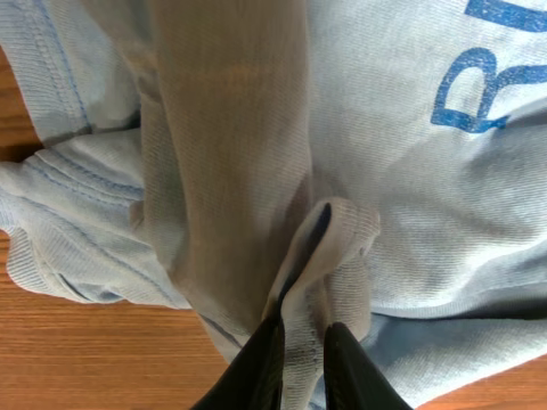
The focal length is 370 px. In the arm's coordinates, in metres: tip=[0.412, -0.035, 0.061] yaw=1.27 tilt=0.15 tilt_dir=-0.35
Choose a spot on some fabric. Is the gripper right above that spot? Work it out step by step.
Fabric: at (357, 163)
Where the gripper would land: (306, 198)
Offset right in the image ≈ 0.018 m
Offset up in the image ≈ 0.018 m
Image right, in the arm's axes = (cos(yaw), sin(yaw)) = (cos(1.27), sin(1.27)) = (0.296, 0.955)
Image up, in the arm's axes = (-sin(yaw), cos(yaw)) = (-0.955, 0.296)
Move = offset right · image right + offset up · image up = 0.018 · (0.296, 0.955) + 0.018 · (-0.955, 0.296) = (-0.012, 0.023) m
New position = tip + move = (0.412, -0.035) + (-0.012, 0.023) = (0.400, -0.012) m
Distance to move = √((-0.012)² + 0.023²) = 0.026 m
Lined up (within 0.02 m)? 0.026 ≥ 0.02, so no
